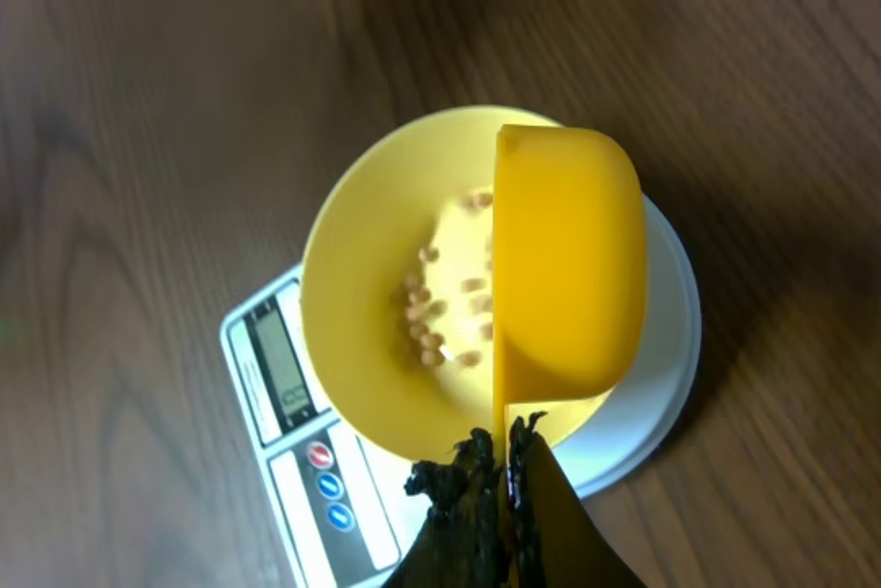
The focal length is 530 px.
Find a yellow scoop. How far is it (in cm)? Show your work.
Location: (570, 263)
Endpoints: (493, 282), (645, 282)
Size in the image = 645 - 493 = 152 px
True size ≈ 3.1 cm
Distance from the camera = focal length × true size / size in the image = 530 × 3.1 / 152 = 10.8 cm
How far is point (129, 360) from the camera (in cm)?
31.4
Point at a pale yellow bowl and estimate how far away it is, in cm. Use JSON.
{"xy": [429, 162], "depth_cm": 19.9}
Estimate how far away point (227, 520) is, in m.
0.275
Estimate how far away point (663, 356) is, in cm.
18.9
